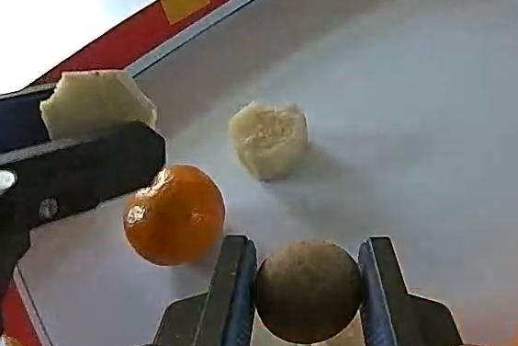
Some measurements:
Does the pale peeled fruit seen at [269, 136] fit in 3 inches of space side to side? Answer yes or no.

yes

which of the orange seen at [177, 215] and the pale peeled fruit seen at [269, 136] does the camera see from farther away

It would be the pale peeled fruit.

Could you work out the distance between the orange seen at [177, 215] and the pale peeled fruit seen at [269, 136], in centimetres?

It's about 4.5 centimetres.

